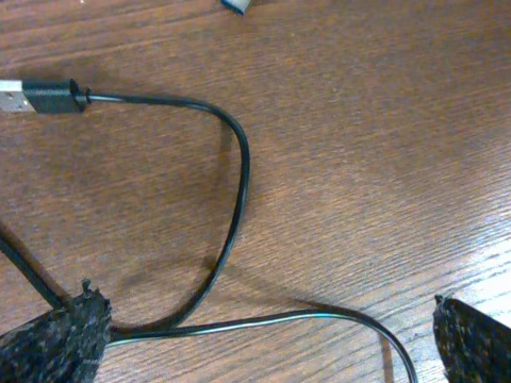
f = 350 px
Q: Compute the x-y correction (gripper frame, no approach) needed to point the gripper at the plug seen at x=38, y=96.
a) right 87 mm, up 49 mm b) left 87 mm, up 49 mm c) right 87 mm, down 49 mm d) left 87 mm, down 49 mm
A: b
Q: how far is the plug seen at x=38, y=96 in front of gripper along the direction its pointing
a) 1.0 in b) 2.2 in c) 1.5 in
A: b
